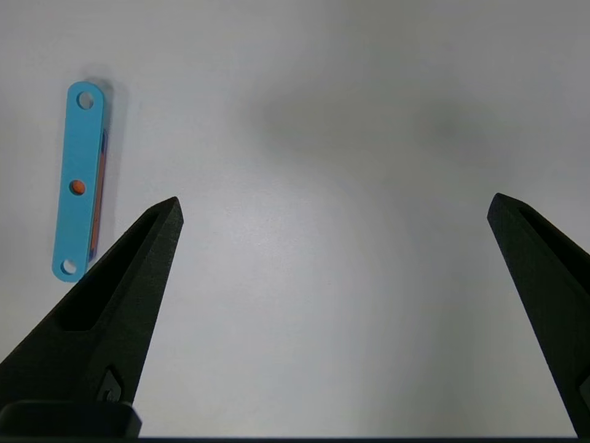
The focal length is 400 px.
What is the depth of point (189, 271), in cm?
25.7
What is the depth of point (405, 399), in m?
0.280
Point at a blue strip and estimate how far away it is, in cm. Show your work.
Position in the image: (84, 125)
Opposite edges: (60, 180), (97, 183)
Size in the image = √((97 − 60)² + (183 − 180)²) = 37 px
True size ≈ 2.1 cm
Depth = focal length × true size ÷ size in the image = 400 × 2.1 ÷ 37 = 22.7 cm
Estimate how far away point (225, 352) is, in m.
0.270
